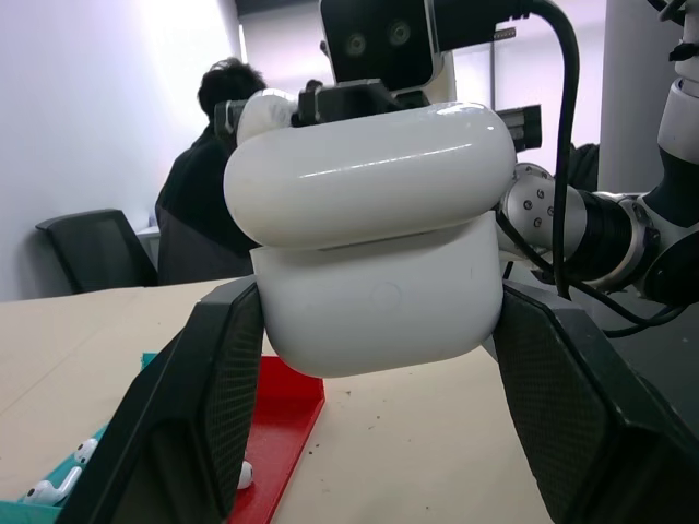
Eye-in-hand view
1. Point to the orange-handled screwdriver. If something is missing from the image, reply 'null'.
null
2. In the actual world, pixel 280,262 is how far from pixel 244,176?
The distance is about 1.9 cm.
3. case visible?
yes
